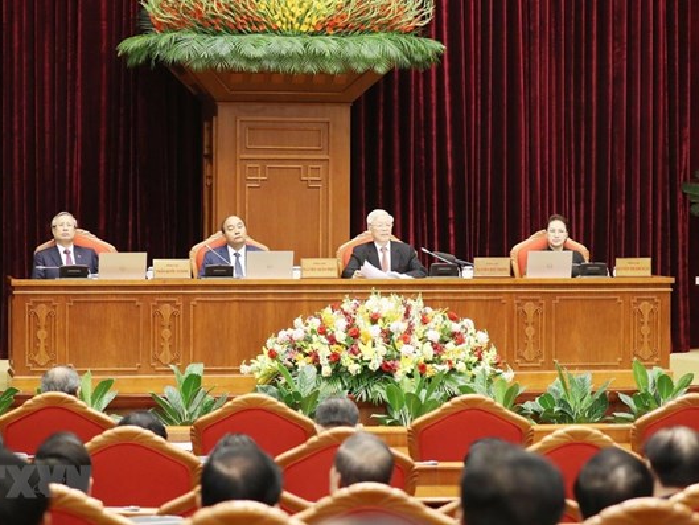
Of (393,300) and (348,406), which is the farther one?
(393,300)

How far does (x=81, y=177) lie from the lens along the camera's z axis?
22.2 m

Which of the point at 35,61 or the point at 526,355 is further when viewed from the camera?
the point at 35,61

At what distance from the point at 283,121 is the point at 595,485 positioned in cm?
1467

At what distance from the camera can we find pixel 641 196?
23761 millimetres

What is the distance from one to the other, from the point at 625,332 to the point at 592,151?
634cm

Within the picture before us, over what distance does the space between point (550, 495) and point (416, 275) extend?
13263 mm

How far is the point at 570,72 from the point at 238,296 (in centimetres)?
755

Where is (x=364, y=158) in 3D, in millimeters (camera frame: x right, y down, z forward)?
(127, -911, 23069)

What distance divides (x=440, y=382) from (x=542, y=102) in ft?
34.4

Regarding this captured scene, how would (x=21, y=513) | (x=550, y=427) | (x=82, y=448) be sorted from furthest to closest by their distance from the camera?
(x=550, y=427) → (x=82, y=448) → (x=21, y=513)

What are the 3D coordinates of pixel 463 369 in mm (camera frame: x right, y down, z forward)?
(571, 538, 13285)

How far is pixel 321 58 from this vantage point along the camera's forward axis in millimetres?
18904

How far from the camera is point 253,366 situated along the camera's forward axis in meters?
13.8

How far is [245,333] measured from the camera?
16.6 m

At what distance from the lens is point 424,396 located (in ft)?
39.3

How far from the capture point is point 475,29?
911 inches

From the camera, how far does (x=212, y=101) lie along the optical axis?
67.8 ft

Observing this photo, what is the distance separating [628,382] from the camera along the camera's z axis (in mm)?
16995

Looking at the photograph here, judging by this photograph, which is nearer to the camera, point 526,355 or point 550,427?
point 550,427

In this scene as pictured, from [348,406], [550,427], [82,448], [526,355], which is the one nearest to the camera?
[82,448]

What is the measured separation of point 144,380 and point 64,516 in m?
10.7

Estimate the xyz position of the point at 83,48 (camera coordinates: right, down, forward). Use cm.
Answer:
(-222, -179, 2205)
